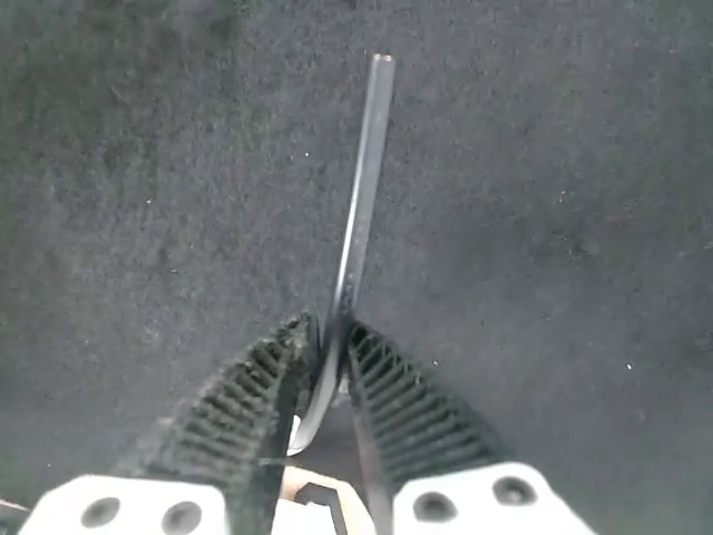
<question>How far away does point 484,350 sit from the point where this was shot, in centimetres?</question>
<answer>From the viewpoint of this photo, point 484,350 is 20.2 centimetres away.</answer>
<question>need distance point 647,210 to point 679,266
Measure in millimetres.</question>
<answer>The segment joining point 647,210 and point 679,266 has a length of 27 millimetres.</answer>
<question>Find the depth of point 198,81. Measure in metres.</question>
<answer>The range from the camera to point 198,81 is 0.171 metres.</answer>
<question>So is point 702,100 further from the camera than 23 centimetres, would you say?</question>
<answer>no</answer>
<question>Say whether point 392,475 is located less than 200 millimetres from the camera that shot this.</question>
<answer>yes</answer>
